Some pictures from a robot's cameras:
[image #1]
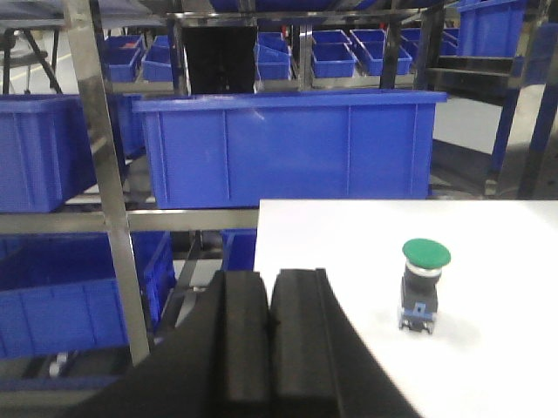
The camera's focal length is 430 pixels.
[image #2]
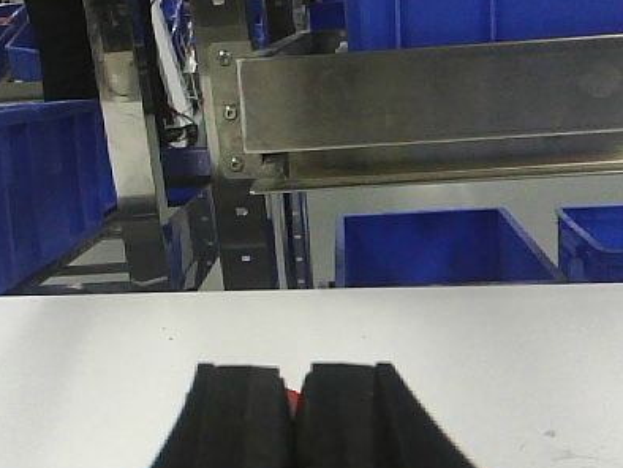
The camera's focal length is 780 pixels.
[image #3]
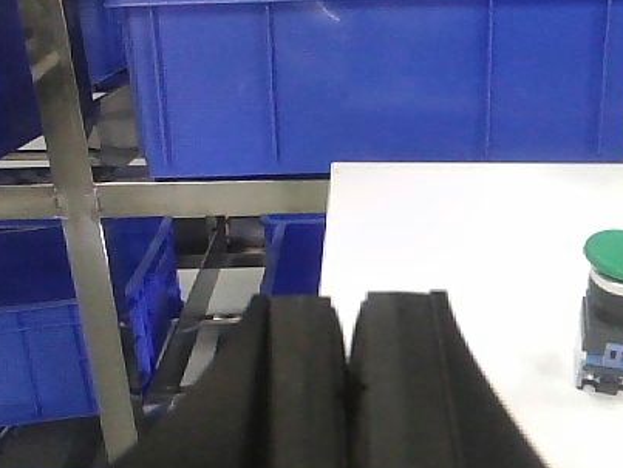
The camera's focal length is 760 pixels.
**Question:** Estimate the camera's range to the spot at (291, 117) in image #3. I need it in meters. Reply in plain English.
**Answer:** Along the camera's viewing axis, the spot at (291, 117) in image #3 is 0.658 m out.

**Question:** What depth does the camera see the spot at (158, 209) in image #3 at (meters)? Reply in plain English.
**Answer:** The camera is separated from the spot at (158, 209) in image #3 by 0.705 m.

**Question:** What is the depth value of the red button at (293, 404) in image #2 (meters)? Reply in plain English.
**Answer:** The camera depth at the red button at (293, 404) in image #2 is 0.105 m.

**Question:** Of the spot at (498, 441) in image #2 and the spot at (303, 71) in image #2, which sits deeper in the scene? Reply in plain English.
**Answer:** Comparing the spot at (498, 441) in image #2 with the spot at (303, 71) in image #2, the object at greater depth is the spot at (303, 71) in image #2.

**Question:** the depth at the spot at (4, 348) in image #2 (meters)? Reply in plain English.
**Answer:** The z-distance from the camera to the spot at (4, 348) in image #2 is 0.556 m.

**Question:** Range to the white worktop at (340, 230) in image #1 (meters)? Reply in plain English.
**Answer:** The z-distance from the camera to the white worktop at (340, 230) in image #1 is 0.520 m.

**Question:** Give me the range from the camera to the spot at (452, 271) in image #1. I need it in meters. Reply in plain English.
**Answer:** The estimated depth of the spot at (452, 271) in image #1 from the camera is 0.436 m.

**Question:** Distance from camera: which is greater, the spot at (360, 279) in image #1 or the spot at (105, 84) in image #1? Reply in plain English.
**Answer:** Between the spot at (360, 279) in image #1 and the spot at (105, 84) in image #1, the one lying at greater depth is the spot at (105, 84) in image #1.

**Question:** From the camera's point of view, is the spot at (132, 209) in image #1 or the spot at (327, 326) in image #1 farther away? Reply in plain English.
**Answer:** Between the spot at (327, 326) in image #1 and the spot at (132, 209) in image #1, the one lying at greater depth is the spot at (132, 209) in image #1.

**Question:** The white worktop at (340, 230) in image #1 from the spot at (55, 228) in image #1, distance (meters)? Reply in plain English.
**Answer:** The Euclidean distance from the white worktop at (340, 230) in image #1 to the spot at (55, 228) in image #1 measures 0.467 m.

